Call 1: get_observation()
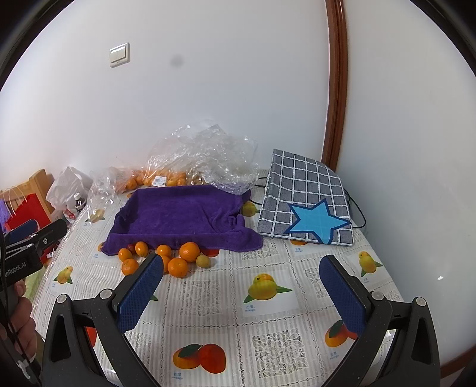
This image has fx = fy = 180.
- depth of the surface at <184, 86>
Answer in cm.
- Roughly 52.1 cm
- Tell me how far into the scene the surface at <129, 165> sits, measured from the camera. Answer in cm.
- Roughly 65.9 cm
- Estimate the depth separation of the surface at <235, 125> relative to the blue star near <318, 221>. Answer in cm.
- Roughly 20.4 cm
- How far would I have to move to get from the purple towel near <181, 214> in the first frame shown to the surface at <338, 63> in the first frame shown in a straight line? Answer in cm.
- Roughly 75.2 cm
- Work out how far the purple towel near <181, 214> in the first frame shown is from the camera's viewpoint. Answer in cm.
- Roughly 47.9 cm
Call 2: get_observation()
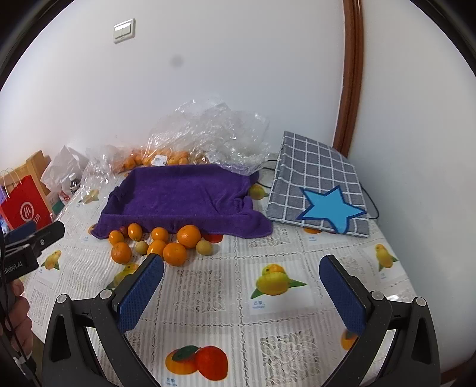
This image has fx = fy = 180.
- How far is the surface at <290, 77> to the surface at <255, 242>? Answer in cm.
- Roughly 54.4 cm
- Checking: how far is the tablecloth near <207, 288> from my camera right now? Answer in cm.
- Roughly 25.5 cm
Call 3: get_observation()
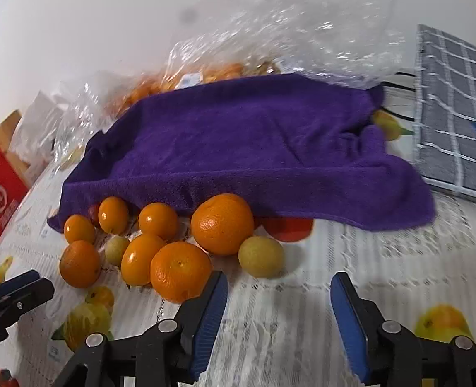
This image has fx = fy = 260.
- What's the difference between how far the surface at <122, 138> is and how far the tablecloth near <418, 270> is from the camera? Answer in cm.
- Roughly 20.9 cm
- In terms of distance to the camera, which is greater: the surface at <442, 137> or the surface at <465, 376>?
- The surface at <442, 137>
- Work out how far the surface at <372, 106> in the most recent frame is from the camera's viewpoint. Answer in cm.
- Roughly 21.1 cm
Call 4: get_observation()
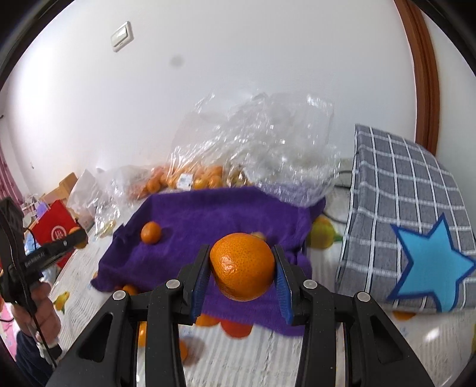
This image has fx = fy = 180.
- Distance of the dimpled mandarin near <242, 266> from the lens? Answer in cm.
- Roughly 9.1 cm
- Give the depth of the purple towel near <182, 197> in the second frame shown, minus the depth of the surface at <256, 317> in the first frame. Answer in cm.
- 16.4 cm
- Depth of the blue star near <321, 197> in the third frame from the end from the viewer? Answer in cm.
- Roughly 40.6 cm
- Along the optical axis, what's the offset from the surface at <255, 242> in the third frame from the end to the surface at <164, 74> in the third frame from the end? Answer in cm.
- Roughly 13.1 cm
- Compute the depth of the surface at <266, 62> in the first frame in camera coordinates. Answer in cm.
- Roughly 49.3 cm
